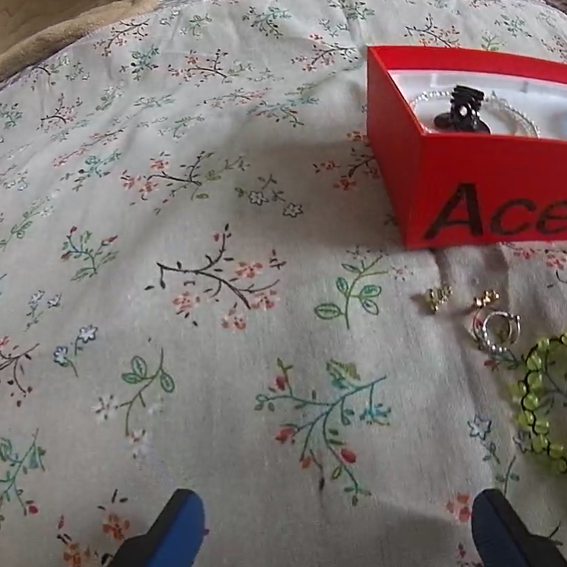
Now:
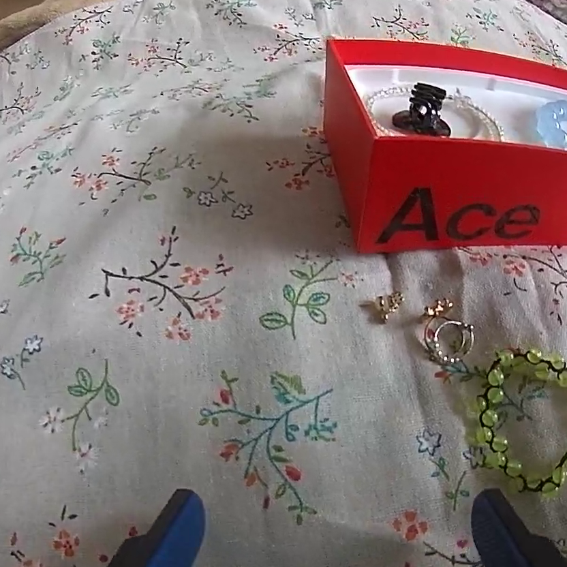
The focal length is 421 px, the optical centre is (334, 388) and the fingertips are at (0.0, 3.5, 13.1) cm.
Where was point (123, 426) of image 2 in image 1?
[177, 412]
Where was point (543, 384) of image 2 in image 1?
out of view
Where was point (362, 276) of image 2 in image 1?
[412, 270]
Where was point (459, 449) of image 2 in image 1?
[509, 434]
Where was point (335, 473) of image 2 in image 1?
[389, 457]
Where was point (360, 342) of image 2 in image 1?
[411, 332]
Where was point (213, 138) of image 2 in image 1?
[260, 142]
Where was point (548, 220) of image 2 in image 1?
out of view
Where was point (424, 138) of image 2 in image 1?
[468, 135]
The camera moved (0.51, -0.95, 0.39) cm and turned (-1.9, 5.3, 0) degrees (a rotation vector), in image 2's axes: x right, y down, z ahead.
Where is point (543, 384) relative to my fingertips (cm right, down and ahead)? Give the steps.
In image 1: out of view, so can't triangulate
Estimated depth ≈ 14.1 cm
Right of the camera ≈ 7.7 cm
Down from the camera ≈ -0.1 cm
From the fingertips = (right, down, depth) - fingertips = (7.7, -0.1, 14.1) - (0.0, 3.5, 13.1) = (7.7, -3.6, 1.0) cm
Between the fingers? no
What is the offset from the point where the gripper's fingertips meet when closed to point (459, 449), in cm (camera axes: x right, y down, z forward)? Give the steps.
In image 1: (509, 434)
Lens distortion: significant, but it mostly cancels in the depth
Corrected for the turn = (509, 434) rotated by (1.9, -5.3, 0) degrees = (464, 419)
Disparity in y = 419 - 449 = -30 px
Pixels from centre = 419 - 388 = 31 px
Depth = (focal length × move down - pixels from centre × move ahead) / disparity = (421 × (-0.95) - 31 × 0.39) / (-30) = (-399.95 - 12.09) / (-30) = -412.04 / (-30) = 13.7 cm
Right of the camera ≈ 4.2 cm
Down from the camera ≈ 2.1 cm
From the fingertips = (right, down, depth) - fingertips = (4.2, 2.1, 13.7) - (0.0, 3.5, 13.1) = (4.2, -1.4, 0.6) cm
Between the fingers? maybe
